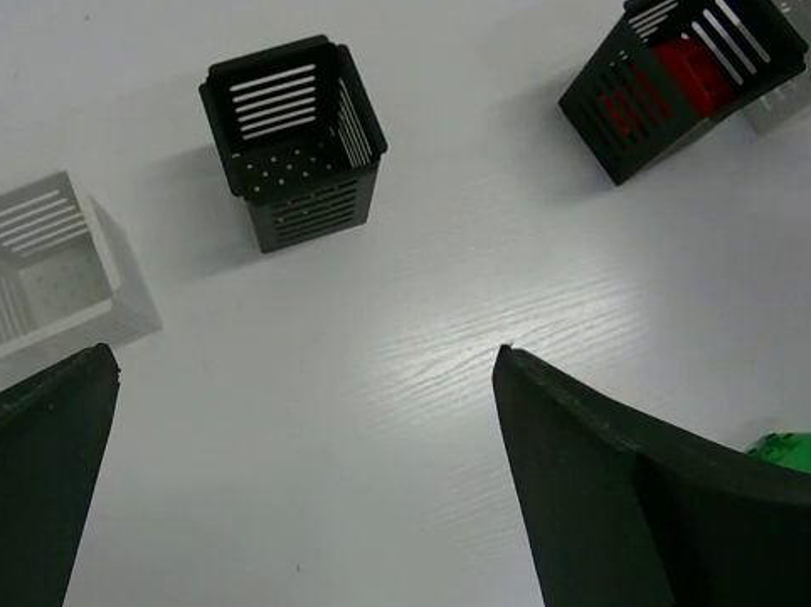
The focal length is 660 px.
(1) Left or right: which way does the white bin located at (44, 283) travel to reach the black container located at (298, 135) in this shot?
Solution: Right
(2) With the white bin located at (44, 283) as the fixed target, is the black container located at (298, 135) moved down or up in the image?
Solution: Down
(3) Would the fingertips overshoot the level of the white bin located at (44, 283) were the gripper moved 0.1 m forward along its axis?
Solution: No
